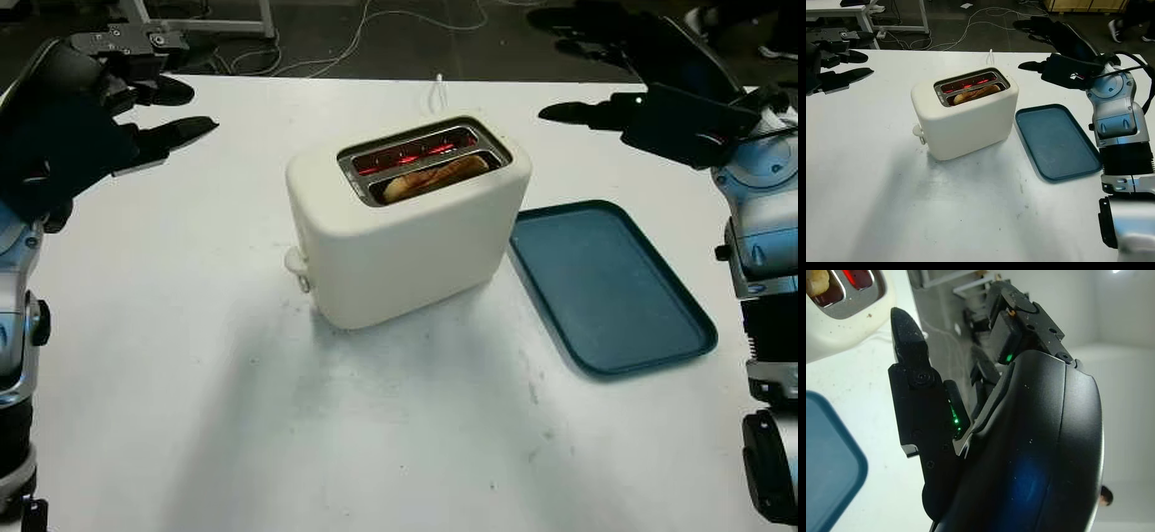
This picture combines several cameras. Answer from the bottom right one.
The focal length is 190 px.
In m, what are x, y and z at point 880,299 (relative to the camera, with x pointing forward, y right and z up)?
(0.155, -0.085, 0.086)

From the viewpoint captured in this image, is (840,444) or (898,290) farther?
(898,290)

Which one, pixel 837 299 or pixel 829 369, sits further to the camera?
pixel 829 369

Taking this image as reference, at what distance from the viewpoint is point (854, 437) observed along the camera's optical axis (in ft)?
0.954

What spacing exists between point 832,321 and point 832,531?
27.9 cm

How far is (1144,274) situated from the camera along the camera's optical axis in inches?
99.15

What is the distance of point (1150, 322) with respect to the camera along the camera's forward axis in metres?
2.653

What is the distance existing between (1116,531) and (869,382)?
3.780 metres

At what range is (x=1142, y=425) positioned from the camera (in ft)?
9.755

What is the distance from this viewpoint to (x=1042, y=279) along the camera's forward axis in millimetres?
3100

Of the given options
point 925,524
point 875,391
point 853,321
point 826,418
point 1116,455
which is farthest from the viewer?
point 1116,455

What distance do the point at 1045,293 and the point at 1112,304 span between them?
3.139 ft

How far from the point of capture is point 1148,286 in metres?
2.528

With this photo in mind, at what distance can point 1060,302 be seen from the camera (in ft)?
10.295

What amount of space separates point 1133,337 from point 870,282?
142.79 inches

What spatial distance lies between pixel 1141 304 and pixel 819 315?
3.618 meters

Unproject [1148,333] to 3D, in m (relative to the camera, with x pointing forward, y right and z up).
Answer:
(2.715, 2.237, 0.905)

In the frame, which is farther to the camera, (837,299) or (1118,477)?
(1118,477)

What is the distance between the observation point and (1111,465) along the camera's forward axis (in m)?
3.225

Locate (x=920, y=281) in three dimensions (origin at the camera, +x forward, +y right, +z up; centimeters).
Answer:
(203.3, -65.4, 130.8)

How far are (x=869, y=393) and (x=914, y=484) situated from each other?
222 mm

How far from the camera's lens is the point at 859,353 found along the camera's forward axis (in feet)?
1.037

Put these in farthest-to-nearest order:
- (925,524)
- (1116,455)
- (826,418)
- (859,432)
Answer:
(1116,455)
(925,524)
(859,432)
(826,418)
